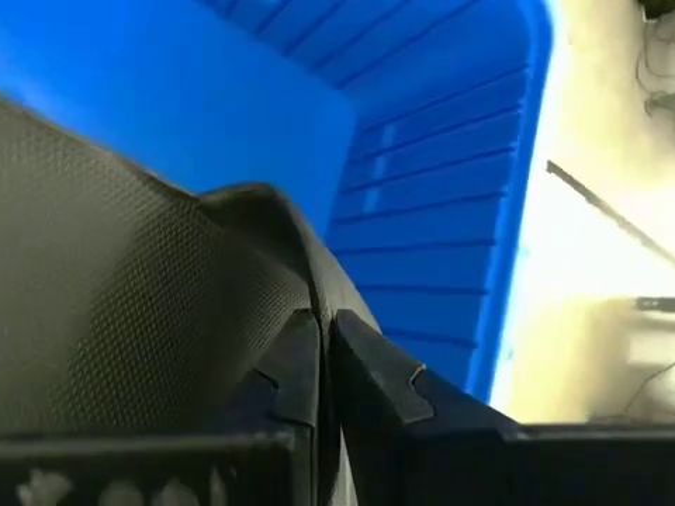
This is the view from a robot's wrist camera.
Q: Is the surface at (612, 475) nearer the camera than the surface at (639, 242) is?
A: Yes.
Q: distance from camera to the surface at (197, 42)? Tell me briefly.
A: I'd say 38.7 cm.
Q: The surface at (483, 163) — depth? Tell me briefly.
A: About 32.9 cm from the camera.
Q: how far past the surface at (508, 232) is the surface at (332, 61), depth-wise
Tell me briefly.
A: By about 12.2 cm.
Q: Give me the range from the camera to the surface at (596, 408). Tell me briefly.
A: I'd estimate 233.3 cm.
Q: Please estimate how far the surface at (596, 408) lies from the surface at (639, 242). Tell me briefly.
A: Roughly 95.0 cm.
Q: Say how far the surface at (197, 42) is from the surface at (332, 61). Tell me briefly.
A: Around 12.1 cm, point to point.
